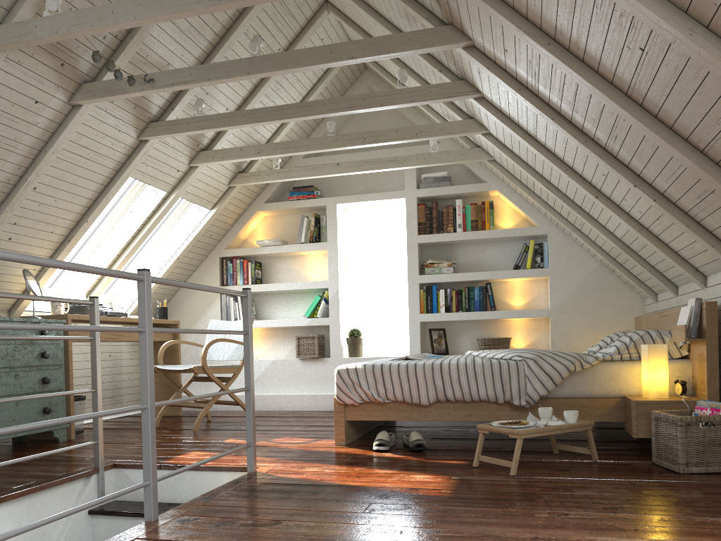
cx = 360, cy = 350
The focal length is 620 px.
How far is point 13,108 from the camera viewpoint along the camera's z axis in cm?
306

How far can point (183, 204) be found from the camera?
5120 mm

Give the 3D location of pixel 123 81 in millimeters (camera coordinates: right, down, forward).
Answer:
(-1215, -1382, 3175)

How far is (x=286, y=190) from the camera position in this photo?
5650 millimetres

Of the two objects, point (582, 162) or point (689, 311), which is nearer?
point (689, 311)

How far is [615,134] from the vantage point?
2.40m

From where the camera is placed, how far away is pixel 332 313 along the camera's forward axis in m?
5.35

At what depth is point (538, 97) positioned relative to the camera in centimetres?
270

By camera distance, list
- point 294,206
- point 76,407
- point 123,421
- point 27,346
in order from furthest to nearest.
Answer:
point 294,206
point 123,421
point 76,407
point 27,346

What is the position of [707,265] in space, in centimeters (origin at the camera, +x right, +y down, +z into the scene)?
(164, -40, 292)

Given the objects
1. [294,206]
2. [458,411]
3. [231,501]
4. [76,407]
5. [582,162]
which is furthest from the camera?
[294,206]

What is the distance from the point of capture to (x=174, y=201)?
4.57 metres

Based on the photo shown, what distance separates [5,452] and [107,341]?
140 centimetres

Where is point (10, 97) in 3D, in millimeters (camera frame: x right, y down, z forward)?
(-1695, -1228, 3002)

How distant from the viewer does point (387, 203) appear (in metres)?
5.37

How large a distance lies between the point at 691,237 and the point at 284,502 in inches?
82.7

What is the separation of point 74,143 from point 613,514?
10.9 feet

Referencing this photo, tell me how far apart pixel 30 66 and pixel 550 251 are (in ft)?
12.0

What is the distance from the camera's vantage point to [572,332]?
4.84 meters

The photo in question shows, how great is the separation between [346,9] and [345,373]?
2.41 metres

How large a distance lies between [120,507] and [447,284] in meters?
3.28

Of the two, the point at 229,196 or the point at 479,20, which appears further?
the point at 229,196

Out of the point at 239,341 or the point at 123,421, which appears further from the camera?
the point at 123,421
